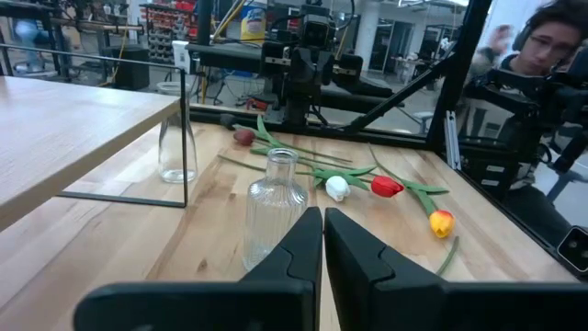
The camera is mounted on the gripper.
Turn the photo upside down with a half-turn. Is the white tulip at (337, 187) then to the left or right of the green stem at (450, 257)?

right

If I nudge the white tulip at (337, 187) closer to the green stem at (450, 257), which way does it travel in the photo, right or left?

right

